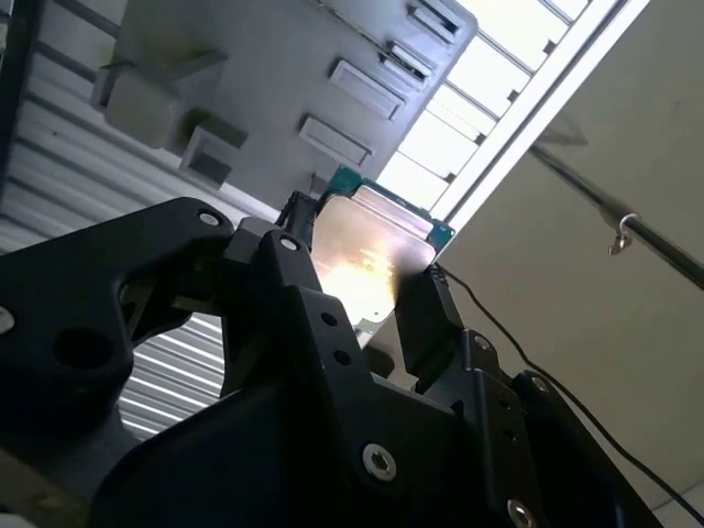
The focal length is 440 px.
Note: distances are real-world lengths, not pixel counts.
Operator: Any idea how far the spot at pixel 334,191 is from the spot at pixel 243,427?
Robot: 8.2 centimeters.
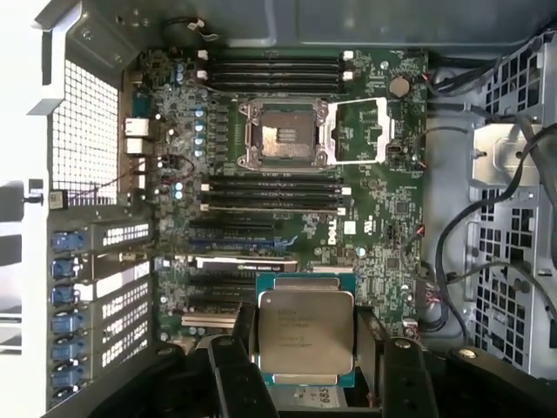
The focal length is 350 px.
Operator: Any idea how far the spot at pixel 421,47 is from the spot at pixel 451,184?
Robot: 14.6 centimeters.
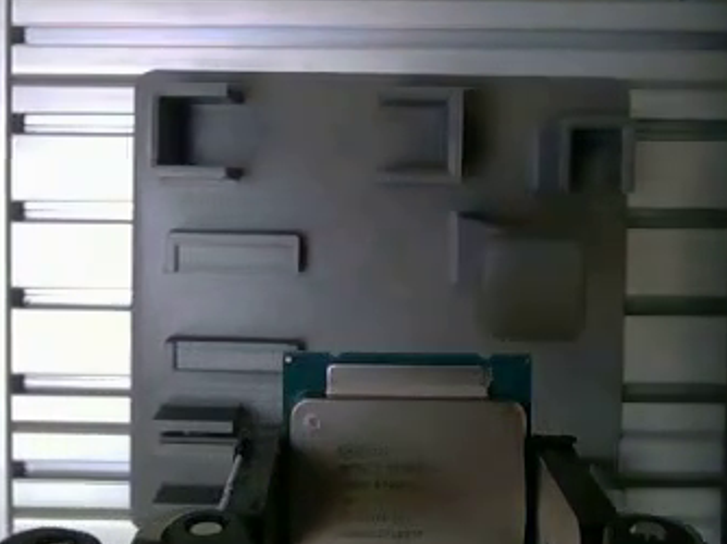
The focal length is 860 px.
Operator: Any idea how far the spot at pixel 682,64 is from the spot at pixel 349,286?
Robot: 17.7 centimeters.
